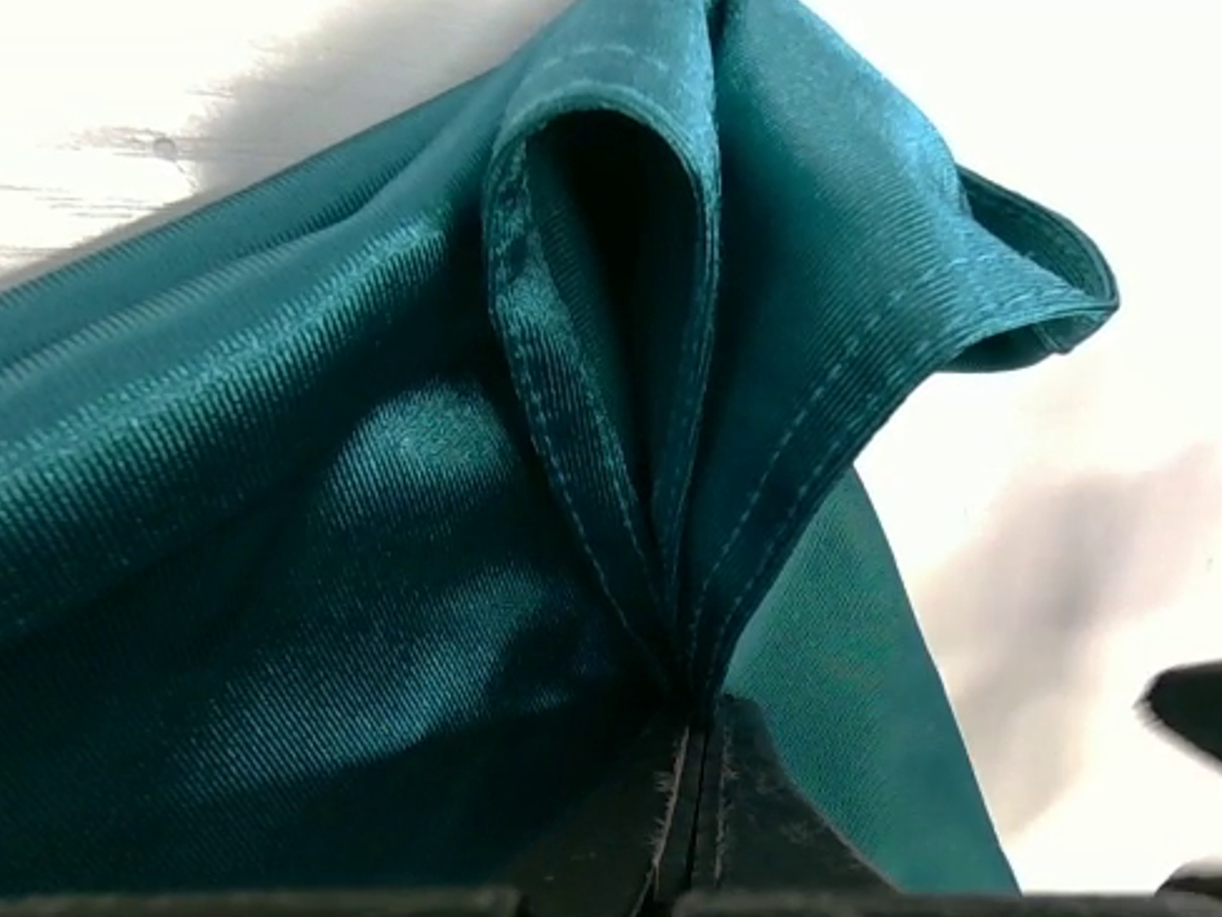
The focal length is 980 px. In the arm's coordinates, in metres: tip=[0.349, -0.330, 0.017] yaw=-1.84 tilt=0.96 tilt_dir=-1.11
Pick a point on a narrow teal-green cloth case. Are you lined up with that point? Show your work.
Narrow teal-green cloth case: pixel (424, 464)
Spot straight below the gripper: (682, 699)
Error right in the image ~ -0.042 m
Error up in the image ~ 0.042 m
Image right, in the arm's axes = (cos(yaw), sin(yaw)) = (cos(-1.84), sin(-1.84)) = (-0.266, -0.964)
Image up, in the arm's axes = (-sin(yaw), cos(yaw)) = (0.964, -0.266)
Move = error right * image right + error up * image up = -0.042 * (-0.266, -0.964) + 0.042 * (0.964, -0.266) = (0.052, 0.029) m
Target = tip + move = (0.349, -0.330) + (0.052, 0.029) = (0.401, -0.301) m
Distance to move = sqrt(0.052**2 + 0.029**2) = 0.060 m
Lined up (within 0.02 m)? 0.060 >= 0.02, so no
